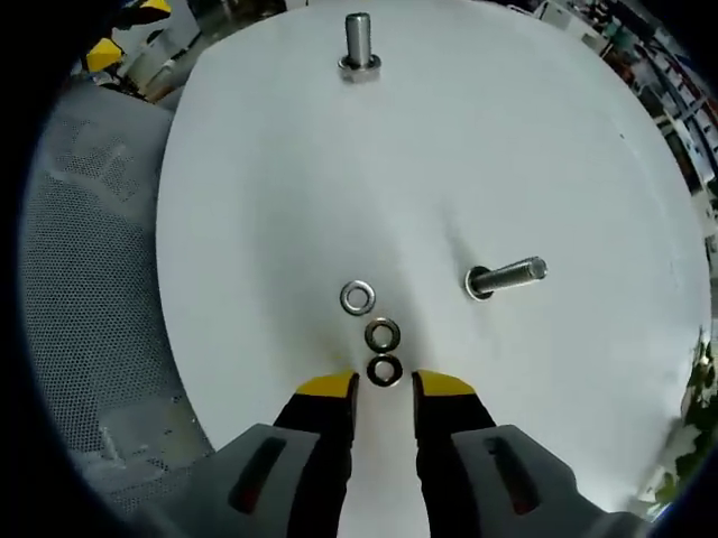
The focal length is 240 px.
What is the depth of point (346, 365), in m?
0.124
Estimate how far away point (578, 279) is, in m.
0.129
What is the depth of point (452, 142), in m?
0.147
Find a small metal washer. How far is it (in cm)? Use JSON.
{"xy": [357, 285], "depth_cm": 13.1}
